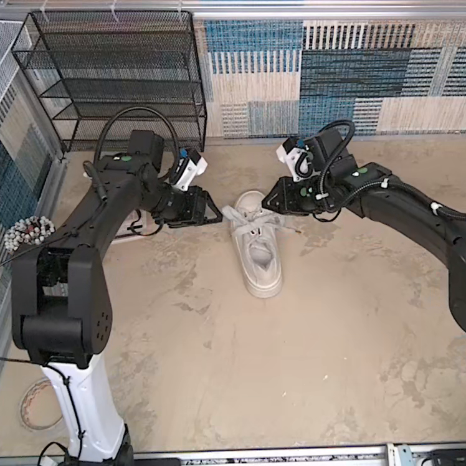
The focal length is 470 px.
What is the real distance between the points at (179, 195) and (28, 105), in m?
0.543
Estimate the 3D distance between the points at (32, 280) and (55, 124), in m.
0.784
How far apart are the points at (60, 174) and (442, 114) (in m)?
0.991
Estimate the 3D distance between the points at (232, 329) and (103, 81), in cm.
64.4
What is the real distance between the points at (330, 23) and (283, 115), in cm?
27.3
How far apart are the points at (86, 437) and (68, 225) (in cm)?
28.0
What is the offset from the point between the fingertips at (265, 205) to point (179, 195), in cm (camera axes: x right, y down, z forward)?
-15.1, -2.2, -11.3
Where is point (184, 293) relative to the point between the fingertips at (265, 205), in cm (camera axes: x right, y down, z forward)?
-16.7, 18.2, 2.4
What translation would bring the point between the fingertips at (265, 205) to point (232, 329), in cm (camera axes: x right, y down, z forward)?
-6.5, 23.9, -2.5
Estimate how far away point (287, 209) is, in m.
0.835
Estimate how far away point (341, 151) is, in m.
0.773
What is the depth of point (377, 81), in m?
1.142
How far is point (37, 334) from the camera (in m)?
0.517
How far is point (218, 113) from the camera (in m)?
1.195
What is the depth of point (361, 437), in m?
0.793
